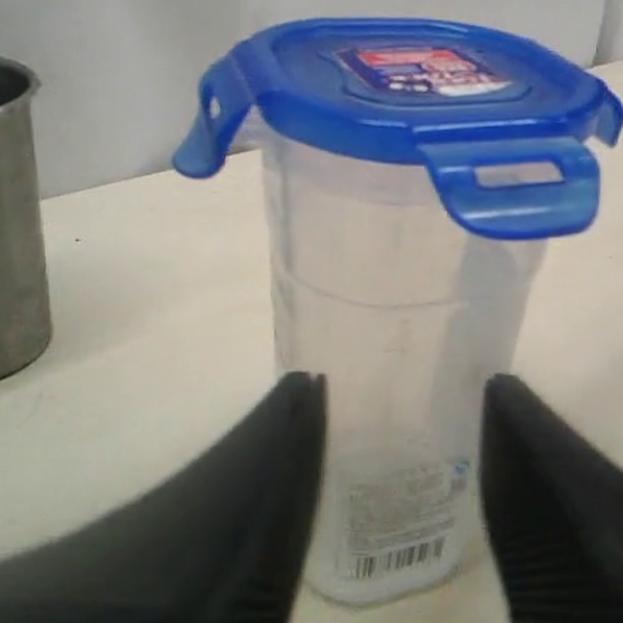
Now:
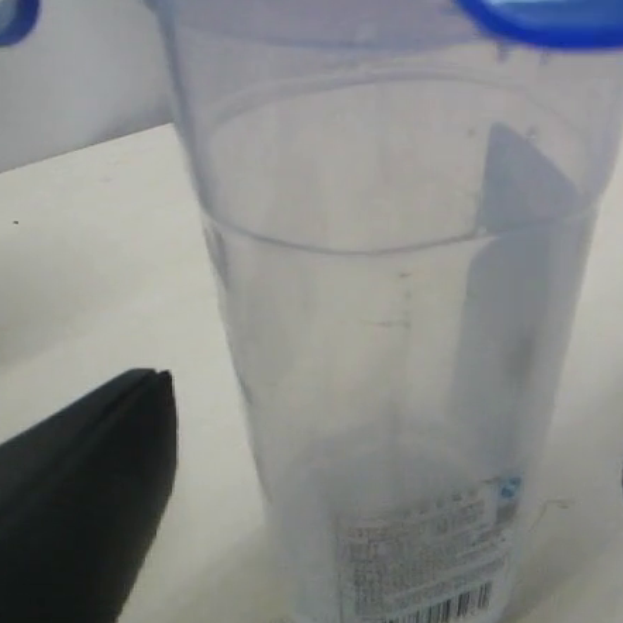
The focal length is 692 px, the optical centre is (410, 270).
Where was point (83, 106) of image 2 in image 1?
[137, 143]
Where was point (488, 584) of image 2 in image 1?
[442, 539]
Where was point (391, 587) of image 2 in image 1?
[374, 530]
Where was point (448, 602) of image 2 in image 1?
[413, 548]
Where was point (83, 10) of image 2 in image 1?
[147, 65]
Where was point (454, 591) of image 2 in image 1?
[417, 540]
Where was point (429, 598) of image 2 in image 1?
[399, 543]
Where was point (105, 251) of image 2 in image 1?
[152, 270]
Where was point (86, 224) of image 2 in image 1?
[137, 246]
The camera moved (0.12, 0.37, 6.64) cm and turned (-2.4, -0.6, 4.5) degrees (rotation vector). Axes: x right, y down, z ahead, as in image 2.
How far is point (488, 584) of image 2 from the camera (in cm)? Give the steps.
In image 1: (442, 539)
Lens distortion: small
Without the rotation = (442, 539) rotated by (2.4, 0.6, -4.5) degrees = (468, 503)
Disparity in y = 503 - 584 = -81 px
Pixels from centre = 503 - 270 = 233 px
Depth = (focal length × move down - pixels from centre × move ahead) / disparity = (692 × 0.37 - 233 × 6.64) / (-81) = (256.04 - 1547.12) / (-81) = -1291.08 / (-81) = 15.9 cm
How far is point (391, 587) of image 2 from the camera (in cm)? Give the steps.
In image 1: (374, 530)
Lens distortion: small
Without the rotation = (374, 530) rotated by (2.4, 0.6, -4.5) degrees = (401, 499)
Disparity in y = 499 - 587 = -88 px
Pixels from centre = 499 - 270 = 229 px
Depth = (focal length × move down - pixels from centre × move ahead) / disparity = (692 × 0.37 - 229 × 6.64) / (-88) = (256.04 - 1520.56) / (-88) = -1264.52 / (-88) = 14.4 cm
